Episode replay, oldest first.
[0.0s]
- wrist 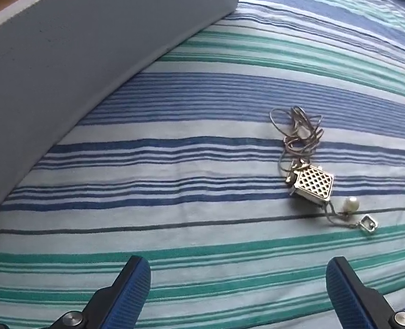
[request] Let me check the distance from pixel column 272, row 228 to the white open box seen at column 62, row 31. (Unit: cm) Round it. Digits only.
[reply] 17
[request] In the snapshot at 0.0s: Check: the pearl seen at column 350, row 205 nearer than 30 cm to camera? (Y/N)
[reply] Y.
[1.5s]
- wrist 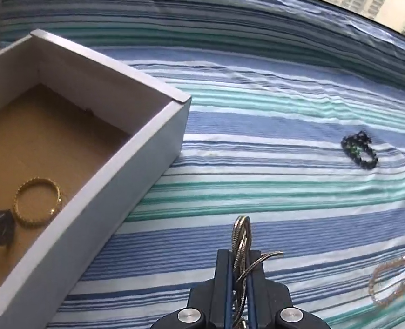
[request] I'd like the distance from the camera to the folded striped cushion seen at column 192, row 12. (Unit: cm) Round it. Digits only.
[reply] 55
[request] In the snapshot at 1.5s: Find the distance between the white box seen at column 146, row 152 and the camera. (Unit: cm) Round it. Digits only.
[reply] 29
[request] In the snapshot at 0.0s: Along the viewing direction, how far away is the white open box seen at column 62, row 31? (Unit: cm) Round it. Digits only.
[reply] 13
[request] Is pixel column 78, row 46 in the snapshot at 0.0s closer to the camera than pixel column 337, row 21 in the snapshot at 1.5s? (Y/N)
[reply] Y.
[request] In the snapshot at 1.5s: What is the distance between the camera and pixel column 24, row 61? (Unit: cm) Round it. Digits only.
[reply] 39
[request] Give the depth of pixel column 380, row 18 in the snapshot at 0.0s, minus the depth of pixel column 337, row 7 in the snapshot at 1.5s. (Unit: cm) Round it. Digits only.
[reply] -29
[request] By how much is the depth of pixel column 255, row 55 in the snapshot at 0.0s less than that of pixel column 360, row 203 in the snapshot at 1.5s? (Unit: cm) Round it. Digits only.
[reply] 16
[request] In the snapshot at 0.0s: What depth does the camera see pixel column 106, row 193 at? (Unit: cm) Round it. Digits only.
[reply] 17
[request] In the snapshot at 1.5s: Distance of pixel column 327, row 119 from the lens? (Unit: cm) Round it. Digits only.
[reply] 53
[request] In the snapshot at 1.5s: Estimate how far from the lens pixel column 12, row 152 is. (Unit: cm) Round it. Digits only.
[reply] 35
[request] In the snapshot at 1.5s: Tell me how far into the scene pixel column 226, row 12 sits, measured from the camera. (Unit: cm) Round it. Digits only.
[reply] 57
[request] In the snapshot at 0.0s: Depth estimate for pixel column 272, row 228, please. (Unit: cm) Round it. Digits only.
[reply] 17
